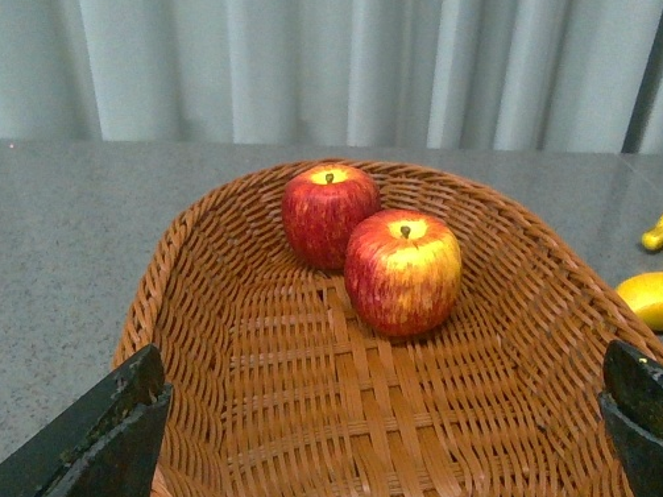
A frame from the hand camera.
1. How far is the apple basket at (x=302, y=417) from where the picture was taken?
26.7 centimeters
2. Who's closer to the camera, the spot at pixel (x=42, y=295) or the spot at pixel (x=206, y=106)?
the spot at pixel (x=42, y=295)
3. Taking depth into account, what's the distance between the spot at pixel (x=645, y=319) and the apple basket at (x=302, y=417)?
22.8 centimeters
4. Find the distance between the spot at pixel (x=233, y=487) and the camera.
22.9 centimeters
